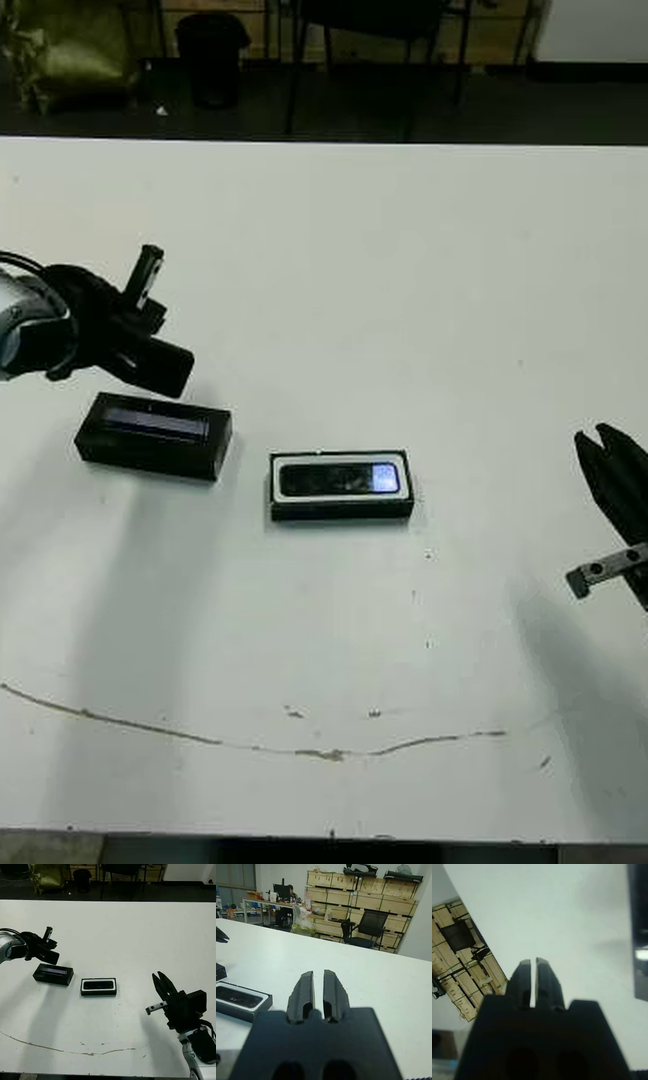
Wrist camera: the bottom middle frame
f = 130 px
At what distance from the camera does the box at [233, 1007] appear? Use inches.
7.3 inches, roughly.
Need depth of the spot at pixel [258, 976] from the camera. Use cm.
30.2 centimetres or so.
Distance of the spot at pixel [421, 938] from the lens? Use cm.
The camera is 217.4 centimetres from the spot at pixel [421, 938].
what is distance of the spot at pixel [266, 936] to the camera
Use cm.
About 60.1 centimetres from the camera.
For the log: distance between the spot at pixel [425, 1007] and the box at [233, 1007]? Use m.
About 0.367 metres, straight-line.
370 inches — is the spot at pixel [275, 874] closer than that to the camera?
Yes
